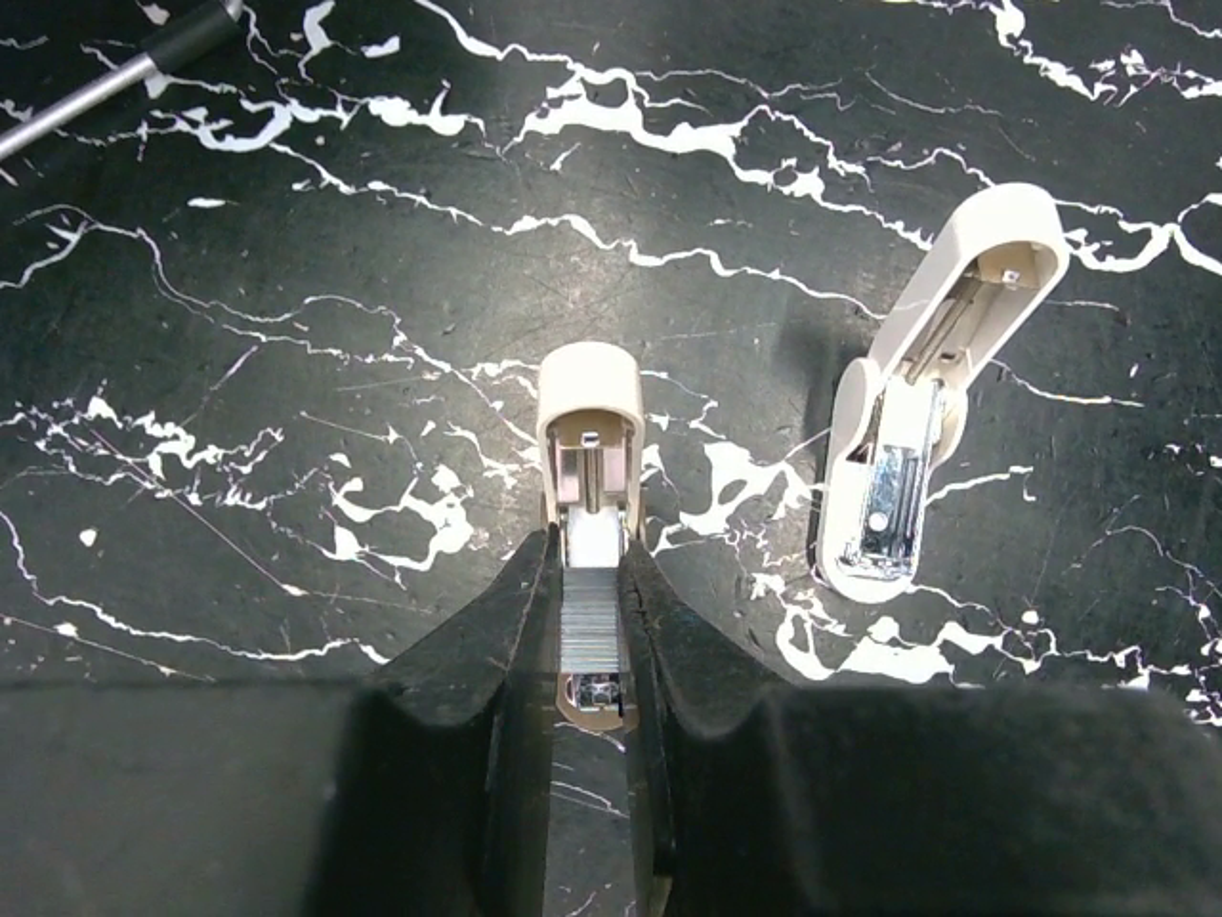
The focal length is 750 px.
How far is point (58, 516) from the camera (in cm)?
21.2
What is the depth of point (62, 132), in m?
0.217
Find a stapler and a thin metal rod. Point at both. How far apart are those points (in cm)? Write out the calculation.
Stapler: at (999, 256), depth ≈ 15.3 cm
Thin metal rod: at (138, 67), depth ≈ 21.4 cm
Difference across the image ≈ 22.7 cm
Depth difference = 21.4 − 15.3 = 6.1 cm
Total distance = √(difference across the image² + depth difference²) = √(22.7² + 6.1²) = 23.5 cm
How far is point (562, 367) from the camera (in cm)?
14.9
